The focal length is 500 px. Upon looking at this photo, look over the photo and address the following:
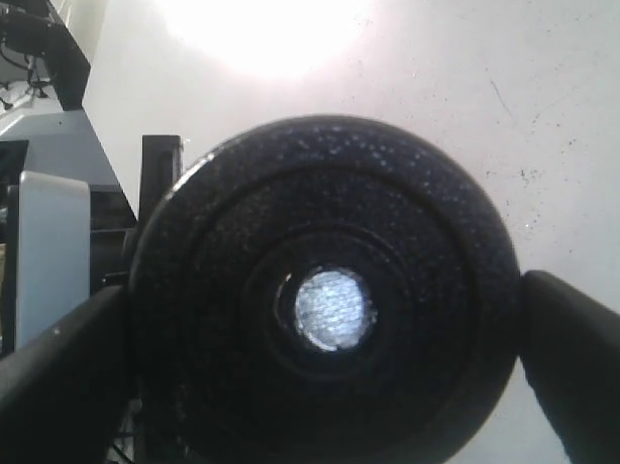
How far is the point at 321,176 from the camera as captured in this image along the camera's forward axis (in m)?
0.10

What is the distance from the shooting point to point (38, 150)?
1325 mm

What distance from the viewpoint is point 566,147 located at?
0.24 m

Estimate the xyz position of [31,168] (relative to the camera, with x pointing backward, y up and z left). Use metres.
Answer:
(-1.342, 0.169, 0.742)

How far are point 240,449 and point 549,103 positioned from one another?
0.23 metres

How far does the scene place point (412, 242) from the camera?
4.07 inches

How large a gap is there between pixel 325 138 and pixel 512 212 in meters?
0.19

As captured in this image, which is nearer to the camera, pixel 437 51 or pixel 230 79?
pixel 437 51

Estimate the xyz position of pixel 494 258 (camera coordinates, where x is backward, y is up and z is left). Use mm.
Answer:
(-103, -5, -38)

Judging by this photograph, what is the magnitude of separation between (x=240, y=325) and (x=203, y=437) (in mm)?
24

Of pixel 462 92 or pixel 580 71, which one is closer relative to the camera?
pixel 580 71

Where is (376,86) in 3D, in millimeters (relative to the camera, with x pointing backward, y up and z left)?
(-343, 102, -46)

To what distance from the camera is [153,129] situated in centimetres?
64.4

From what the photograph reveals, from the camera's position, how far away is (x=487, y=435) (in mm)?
255

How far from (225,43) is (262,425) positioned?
1.586ft

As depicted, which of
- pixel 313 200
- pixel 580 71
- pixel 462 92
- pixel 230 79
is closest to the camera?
pixel 313 200

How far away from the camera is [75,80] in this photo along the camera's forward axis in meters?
1.17

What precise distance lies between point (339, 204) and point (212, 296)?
3.2 cm

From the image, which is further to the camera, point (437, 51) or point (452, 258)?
point (437, 51)

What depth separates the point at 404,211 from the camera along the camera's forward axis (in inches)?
4.05

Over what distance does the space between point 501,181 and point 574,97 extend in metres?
0.05

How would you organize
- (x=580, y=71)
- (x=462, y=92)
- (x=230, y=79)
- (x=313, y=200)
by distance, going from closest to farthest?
1. (x=313, y=200)
2. (x=580, y=71)
3. (x=462, y=92)
4. (x=230, y=79)

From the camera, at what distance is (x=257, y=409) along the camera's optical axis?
105mm
